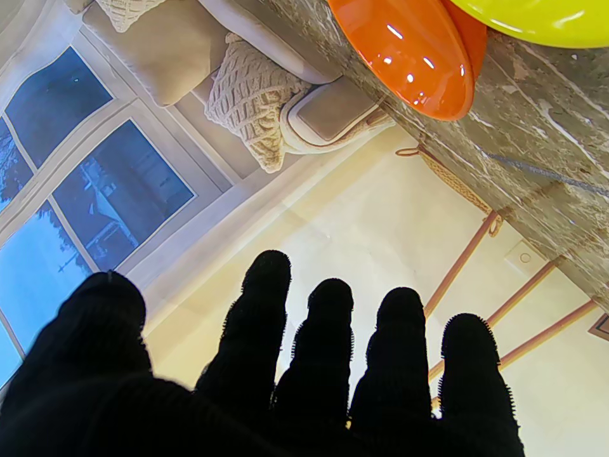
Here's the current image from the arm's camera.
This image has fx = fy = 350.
Tell me whether the orange dish near (414,57) is closer to the camera than the yellow dish near (565,18).
(a) Yes
(b) No
b
At what distance from the camera does point (422,135) appear?
(a) 0.798 m
(b) 0.493 m
(c) 1.293 m
b
Camera distance of point (299,244)?
(a) 0.260 m
(b) 1.019 m
(c) 0.514 m
(d) 2.018 m
c
